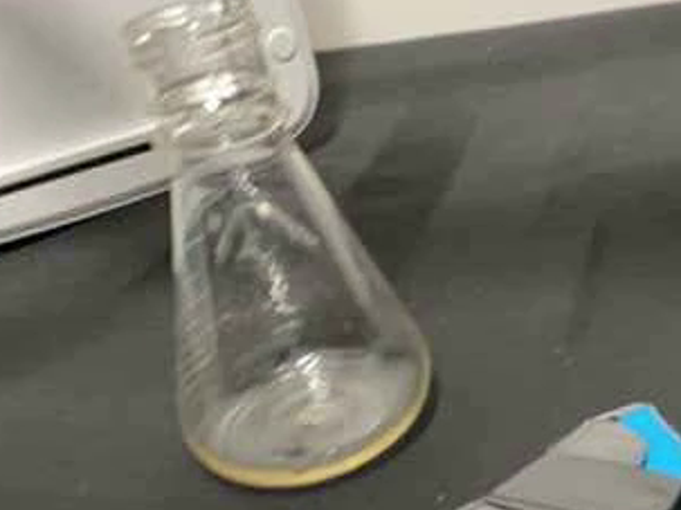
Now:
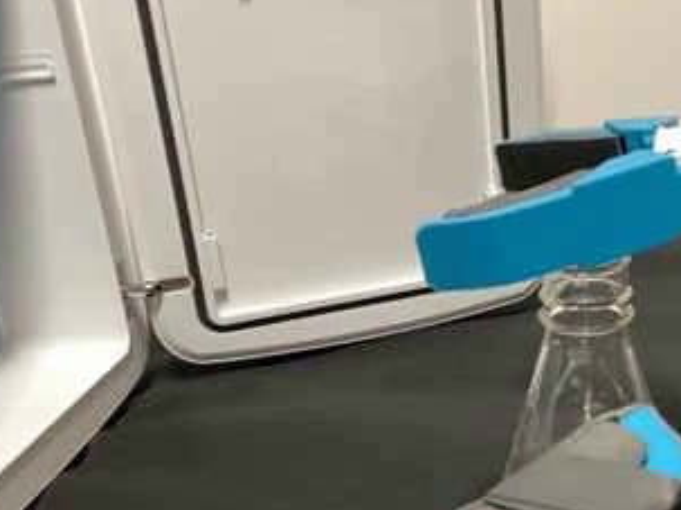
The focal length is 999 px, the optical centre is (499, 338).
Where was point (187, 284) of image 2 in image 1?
out of view
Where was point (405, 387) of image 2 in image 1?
[128, 268]
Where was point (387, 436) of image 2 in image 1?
[89, 336]
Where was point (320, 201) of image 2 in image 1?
out of view
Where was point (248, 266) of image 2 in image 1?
out of view
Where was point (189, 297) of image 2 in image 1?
out of view
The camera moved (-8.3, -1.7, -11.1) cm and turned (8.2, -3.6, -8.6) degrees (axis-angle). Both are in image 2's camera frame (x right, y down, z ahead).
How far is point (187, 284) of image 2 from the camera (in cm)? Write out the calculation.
Match in image 1: out of view, so can't triangulate
Depth ≈ 59.4 cm
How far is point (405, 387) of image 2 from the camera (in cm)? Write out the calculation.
Match in image 1: (128, 268)
Lens distortion: small
With the camera's turn undone = (128, 268) rotated by (-8.2, 3.6, 8.6) degrees = (203, 362)
Shift in x = 203 - 405 = -202 px
Pixels from centre = 203 - 499 = -296 px
Depth = (focal length · move right - pixels from centre · move ahead) / shift = (999 · (-8.3) - (-296) · (-11.1)) / (-202) = (-8291.7 - 3285.6) / (-202) = -11577.3 / (-202) = 57.3 cm
